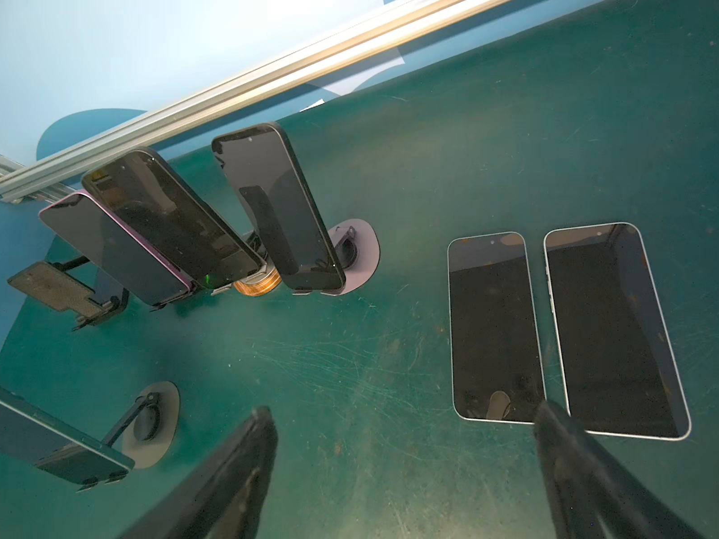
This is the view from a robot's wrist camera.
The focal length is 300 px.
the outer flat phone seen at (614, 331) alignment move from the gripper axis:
0.167 m to the right, then 0.071 m down
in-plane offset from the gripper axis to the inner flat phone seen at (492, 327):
0.083 m to the right, then 0.088 m down
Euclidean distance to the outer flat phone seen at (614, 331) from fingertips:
0.215 m
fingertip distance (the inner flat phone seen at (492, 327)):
0.187 m
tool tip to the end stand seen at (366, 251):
0.250 m
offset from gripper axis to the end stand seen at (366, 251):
0.033 m to the left, then 0.068 m down
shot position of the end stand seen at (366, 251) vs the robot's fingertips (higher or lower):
higher
